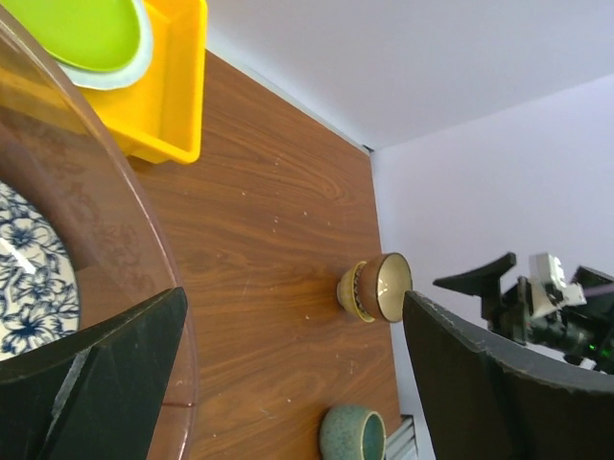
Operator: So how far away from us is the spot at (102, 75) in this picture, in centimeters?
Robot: 37.7 cm
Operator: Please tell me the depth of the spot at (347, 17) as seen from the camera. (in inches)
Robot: 22.8 in
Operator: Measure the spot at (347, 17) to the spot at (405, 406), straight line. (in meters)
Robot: 0.893 m
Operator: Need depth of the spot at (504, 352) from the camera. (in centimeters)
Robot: 8.4 cm
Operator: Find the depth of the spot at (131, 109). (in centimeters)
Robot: 43.9 cm
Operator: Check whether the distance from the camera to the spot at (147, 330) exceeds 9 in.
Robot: no
